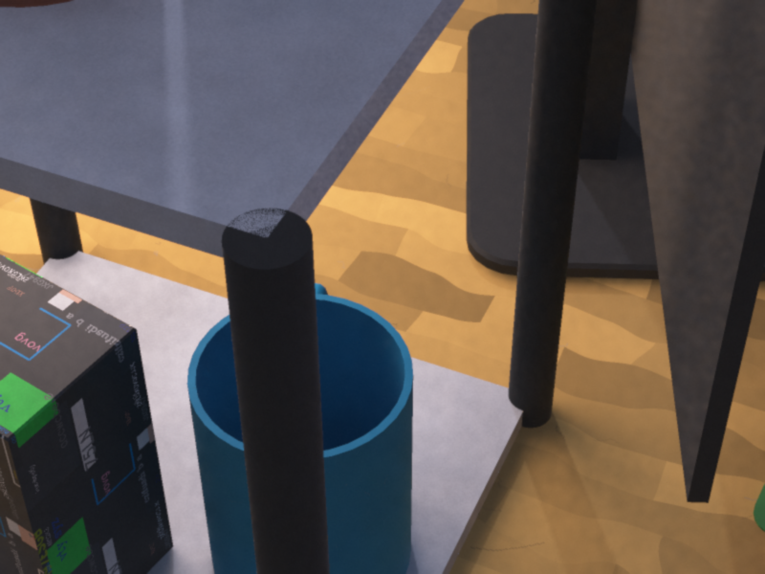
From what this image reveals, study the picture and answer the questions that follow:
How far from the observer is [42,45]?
0.397 m

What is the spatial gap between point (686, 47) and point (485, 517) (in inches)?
8.45

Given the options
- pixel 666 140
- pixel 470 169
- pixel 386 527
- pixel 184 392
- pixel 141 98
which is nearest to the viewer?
pixel 141 98

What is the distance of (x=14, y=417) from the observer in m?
0.510

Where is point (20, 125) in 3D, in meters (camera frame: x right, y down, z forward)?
(-0.089, -0.039, 0.373)

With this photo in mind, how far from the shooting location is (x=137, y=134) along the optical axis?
0.370 metres

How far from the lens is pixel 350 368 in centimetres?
60.5

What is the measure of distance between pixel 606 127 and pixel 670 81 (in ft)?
0.523

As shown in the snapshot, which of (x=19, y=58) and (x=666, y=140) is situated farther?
(x=666, y=140)

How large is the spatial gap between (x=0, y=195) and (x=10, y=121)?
0.448 meters

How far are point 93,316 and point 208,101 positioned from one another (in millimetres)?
185

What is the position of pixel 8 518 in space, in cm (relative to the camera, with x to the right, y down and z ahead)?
(-13.4, 8.3, 54.5)

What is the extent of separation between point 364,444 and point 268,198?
0.643 ft

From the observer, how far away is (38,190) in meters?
0.367

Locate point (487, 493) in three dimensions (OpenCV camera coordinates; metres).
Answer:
(0.045, 0.089, 0.662)

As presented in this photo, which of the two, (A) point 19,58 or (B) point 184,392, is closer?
(A) point 19,58

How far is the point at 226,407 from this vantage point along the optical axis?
1.973 ft

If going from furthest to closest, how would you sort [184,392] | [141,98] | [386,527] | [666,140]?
1. [184,392]
2. [666,140]
3. [386,527]
4. [141,98]

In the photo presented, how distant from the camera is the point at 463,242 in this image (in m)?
0.780

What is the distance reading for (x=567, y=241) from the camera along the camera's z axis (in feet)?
2.023

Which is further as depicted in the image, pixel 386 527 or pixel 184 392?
pixel 184 392

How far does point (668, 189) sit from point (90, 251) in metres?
0.305

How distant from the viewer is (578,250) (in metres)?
0.761
